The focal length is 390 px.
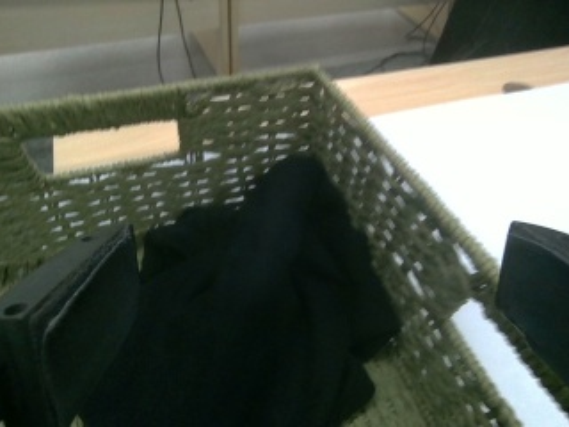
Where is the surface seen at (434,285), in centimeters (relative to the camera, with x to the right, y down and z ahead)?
(6.8, 3.3, 17.5)

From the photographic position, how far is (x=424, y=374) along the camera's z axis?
20.5 cm

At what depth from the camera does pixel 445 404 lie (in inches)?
7.54

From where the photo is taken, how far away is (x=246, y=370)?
0.168 m

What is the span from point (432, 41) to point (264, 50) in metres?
0.838

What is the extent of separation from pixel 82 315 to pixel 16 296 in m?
0.012

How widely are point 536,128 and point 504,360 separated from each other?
0.282 metres

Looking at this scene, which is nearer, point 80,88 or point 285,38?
point 80,88

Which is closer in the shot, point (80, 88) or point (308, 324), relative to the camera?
point (308, 324)

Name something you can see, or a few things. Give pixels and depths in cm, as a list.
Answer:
- black cloth [256, 303]: 17.3 cm
- basket wall [399, 214]: 18.7 cm

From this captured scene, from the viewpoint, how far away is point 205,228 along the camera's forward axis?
10.24 inches

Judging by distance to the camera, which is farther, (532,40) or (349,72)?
(349,72)

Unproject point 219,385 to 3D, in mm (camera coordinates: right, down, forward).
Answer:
(-28, 74, 166)

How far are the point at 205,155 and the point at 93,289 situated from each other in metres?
0.180

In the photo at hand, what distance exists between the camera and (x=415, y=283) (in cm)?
19.2

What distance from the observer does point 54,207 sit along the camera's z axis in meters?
0.231

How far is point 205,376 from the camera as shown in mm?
168

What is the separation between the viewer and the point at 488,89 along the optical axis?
49.6 cm
